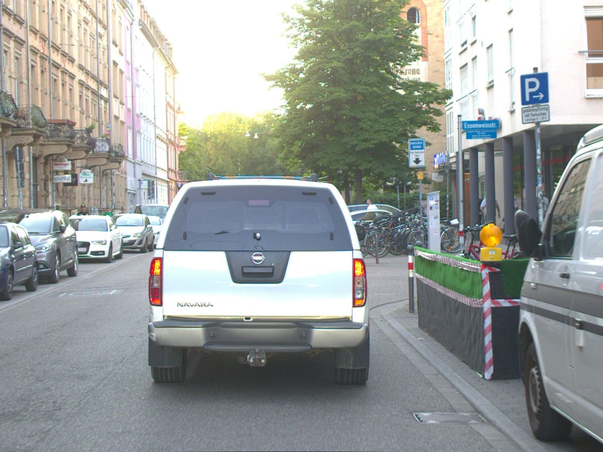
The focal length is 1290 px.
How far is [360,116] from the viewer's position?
178ft

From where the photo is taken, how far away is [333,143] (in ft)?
177

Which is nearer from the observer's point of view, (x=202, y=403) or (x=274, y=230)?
(x=202, y=403)

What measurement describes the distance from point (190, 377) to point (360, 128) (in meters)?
43.5

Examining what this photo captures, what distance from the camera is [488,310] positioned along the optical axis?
11803 mm

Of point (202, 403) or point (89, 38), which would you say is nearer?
point (202, 403)

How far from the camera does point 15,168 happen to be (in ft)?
150

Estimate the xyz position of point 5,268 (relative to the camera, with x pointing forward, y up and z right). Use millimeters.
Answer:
(22808, -748, -5253)

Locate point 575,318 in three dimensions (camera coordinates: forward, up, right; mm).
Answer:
(7412, -522, 1565)

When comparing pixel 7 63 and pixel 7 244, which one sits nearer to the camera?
pixel 7 244

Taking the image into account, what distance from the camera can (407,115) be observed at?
5329cm

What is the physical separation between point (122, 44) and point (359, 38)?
27537 mm

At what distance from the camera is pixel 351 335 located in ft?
32.2

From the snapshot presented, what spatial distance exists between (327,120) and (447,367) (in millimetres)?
41550

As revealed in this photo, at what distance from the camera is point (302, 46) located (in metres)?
56.3

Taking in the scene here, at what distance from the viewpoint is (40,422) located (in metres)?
9.17

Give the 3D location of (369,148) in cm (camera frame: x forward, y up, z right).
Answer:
(5279, 314, 277)

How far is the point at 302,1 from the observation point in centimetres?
5459

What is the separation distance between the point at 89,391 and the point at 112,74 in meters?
65.3

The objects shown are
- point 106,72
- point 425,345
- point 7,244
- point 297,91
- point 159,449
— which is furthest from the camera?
point 106,72

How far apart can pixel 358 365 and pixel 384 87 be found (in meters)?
46.3

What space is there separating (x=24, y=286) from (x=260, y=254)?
14404 millimetres

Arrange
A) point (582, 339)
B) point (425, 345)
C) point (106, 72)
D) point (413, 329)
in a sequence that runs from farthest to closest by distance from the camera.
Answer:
point (106, 72)
point (413, 329)
point (425, 345)
point (582, 339)
